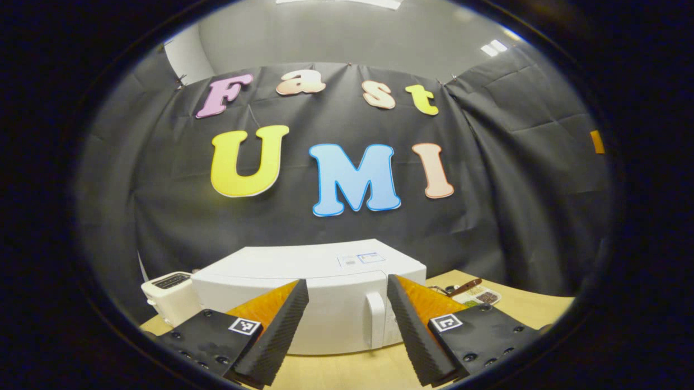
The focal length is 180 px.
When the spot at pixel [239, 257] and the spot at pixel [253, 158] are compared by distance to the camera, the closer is the spot at pixel [239, 257].
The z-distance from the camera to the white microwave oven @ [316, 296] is 22.3 cm.
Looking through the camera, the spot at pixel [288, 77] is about 77.5 cm away.
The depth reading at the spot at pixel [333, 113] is 76.0 cm.
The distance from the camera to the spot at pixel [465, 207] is 75.9 cm.
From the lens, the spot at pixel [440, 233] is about 70.3 cm away.
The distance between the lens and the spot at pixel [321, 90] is 78.1 cm.
